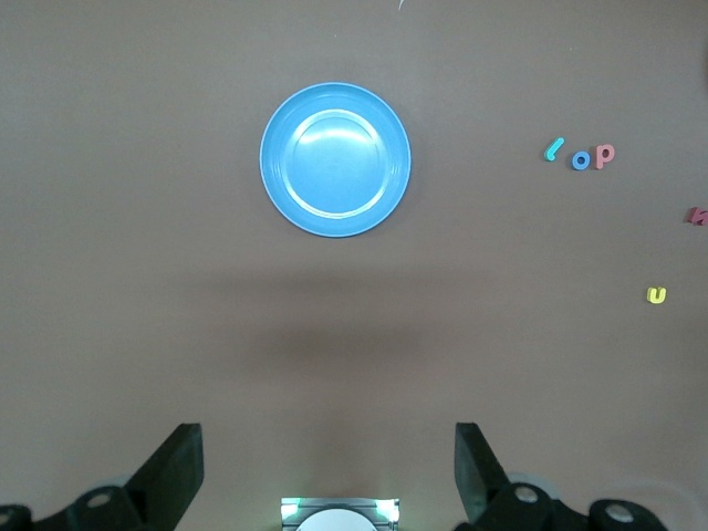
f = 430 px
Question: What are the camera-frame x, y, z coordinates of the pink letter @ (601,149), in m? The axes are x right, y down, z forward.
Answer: (0.339, -0.167, 0.591)

